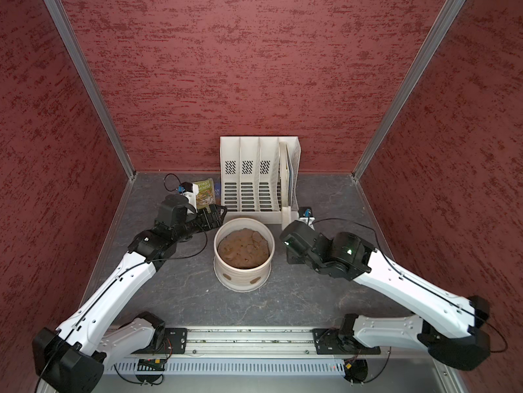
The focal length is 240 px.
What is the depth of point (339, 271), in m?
0.447
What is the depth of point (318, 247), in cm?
49.7
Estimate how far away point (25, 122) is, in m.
0.634
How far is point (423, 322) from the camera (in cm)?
49.9
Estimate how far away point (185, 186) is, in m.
0.657
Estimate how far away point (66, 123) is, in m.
0.796
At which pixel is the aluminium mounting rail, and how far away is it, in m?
(209, 344), 0.762 m
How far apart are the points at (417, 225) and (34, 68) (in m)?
1.334
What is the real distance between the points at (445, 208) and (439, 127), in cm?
26.5
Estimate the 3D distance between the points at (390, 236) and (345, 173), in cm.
38.9
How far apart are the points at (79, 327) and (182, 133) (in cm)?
85.8
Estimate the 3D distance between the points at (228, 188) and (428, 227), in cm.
79.8
